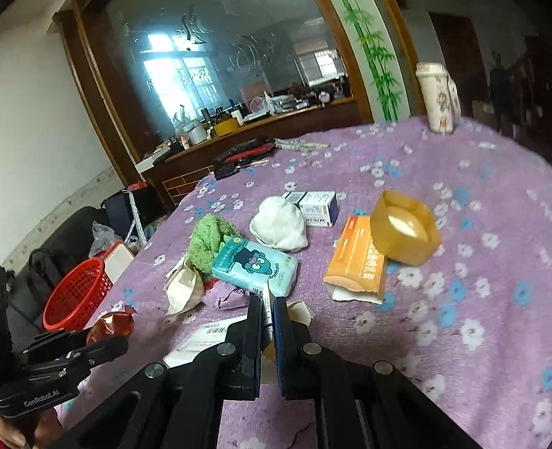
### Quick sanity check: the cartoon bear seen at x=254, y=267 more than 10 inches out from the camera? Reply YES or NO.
NO

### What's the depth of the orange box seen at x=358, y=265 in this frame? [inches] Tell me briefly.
The depth is 7.4 inches.

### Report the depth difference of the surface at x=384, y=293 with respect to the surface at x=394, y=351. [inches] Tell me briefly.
Depth difference is 1.9 inches.

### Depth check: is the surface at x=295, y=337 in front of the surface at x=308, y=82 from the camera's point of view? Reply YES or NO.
YES

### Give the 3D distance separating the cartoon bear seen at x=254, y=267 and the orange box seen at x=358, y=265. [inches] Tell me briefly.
Approximately 3.8 inches.

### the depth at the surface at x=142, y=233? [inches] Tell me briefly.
Looks like 38.3 inches.

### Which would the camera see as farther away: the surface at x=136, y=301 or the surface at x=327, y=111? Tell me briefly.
Looks like the surface at x=327, y=111.

